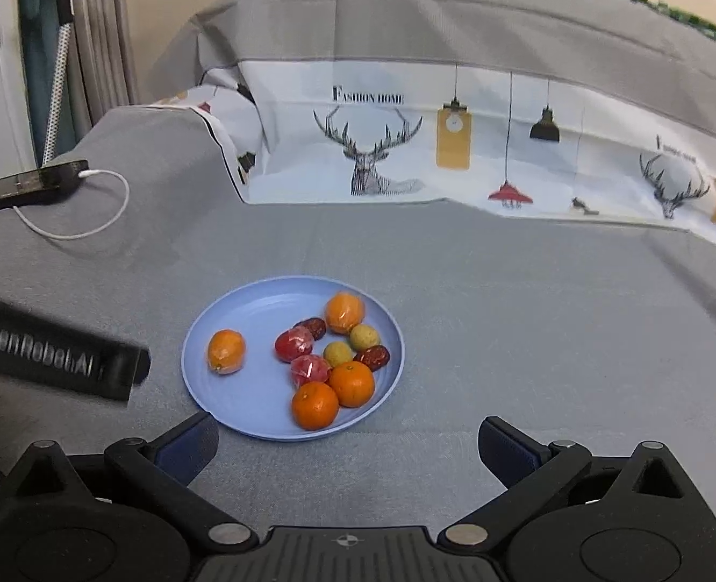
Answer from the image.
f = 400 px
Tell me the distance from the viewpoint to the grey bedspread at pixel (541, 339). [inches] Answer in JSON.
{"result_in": 15.2}
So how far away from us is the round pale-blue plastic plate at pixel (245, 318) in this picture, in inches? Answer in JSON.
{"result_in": 15.2}
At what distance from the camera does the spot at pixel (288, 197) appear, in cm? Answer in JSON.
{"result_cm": 62.3}
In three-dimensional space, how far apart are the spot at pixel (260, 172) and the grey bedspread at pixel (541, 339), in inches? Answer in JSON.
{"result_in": 20.0}
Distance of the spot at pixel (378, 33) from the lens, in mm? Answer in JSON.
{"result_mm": 598}
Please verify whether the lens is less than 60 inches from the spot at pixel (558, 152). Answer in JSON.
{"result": true}
